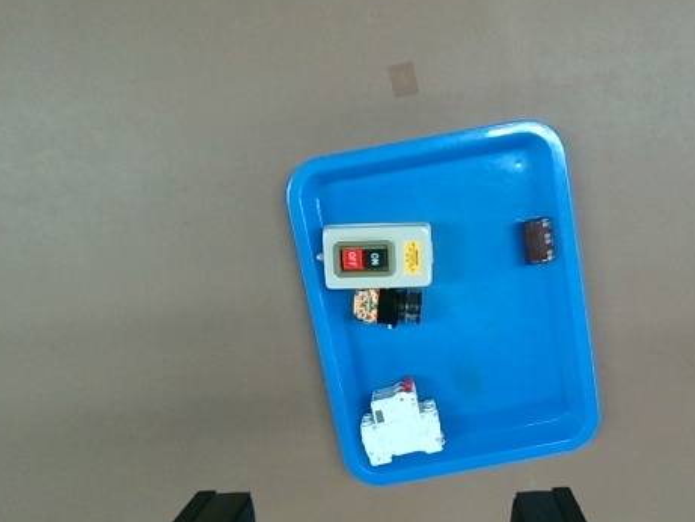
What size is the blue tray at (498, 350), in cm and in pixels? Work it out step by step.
Actual size ≈ 32.7 cm
Opposite edges: (419, 140), (478, 467)
Size in pixels = √((478 - 419)² + (467 - 140)²) = 332 px
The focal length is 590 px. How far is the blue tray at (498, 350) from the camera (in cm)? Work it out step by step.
Depth = focal length · actual size / size in pixels = 590 · 32.7 / 332 = 58.1 cm
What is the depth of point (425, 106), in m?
0.56
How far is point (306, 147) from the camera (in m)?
0.56
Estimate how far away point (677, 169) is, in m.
0.58
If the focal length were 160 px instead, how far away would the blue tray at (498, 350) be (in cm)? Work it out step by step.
Depth = focal length · actual size / size in pixels = 160 · 32.7 / 332 = 15.8 cm
